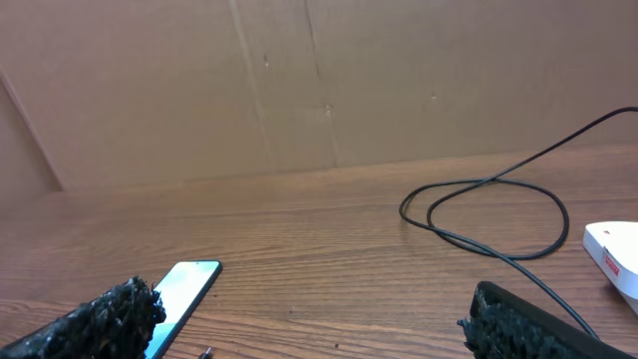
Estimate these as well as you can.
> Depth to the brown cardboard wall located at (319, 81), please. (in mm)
~593 mm
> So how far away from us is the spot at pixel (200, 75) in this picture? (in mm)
~651 mm
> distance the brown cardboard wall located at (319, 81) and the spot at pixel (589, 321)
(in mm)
~493 mm
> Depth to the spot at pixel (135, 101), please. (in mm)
~722 mm
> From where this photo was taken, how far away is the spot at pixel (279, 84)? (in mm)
~615 mm
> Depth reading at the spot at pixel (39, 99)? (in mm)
~797 mm
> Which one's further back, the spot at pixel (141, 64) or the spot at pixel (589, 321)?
The spot at pixel (141, 64)
